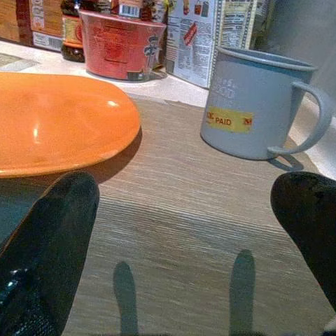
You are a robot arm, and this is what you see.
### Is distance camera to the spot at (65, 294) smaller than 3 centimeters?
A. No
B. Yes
A. No

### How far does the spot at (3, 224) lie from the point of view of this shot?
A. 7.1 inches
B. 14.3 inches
A. 7.1 inches

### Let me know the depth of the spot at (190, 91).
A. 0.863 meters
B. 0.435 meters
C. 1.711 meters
B. 0.435 meters

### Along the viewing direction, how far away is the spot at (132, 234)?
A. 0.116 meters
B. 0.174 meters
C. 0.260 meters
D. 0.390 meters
B. 0.174 meters

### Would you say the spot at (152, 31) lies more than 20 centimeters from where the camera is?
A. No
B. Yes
B. Yes

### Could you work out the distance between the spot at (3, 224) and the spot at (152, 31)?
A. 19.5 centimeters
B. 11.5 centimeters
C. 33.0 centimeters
C. 33.0 centimeters

